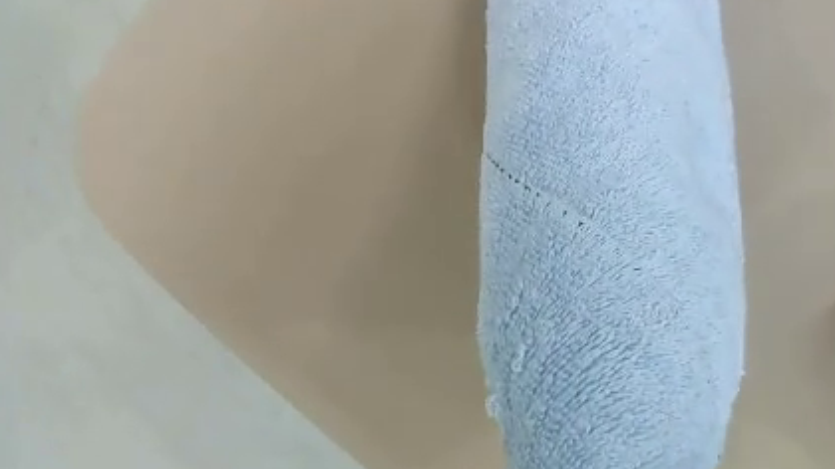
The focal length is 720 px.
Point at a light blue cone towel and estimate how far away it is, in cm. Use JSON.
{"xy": [615, 233], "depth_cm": 14.0}
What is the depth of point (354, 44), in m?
0.250
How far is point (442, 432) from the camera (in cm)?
31.3
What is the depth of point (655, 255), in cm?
14.0
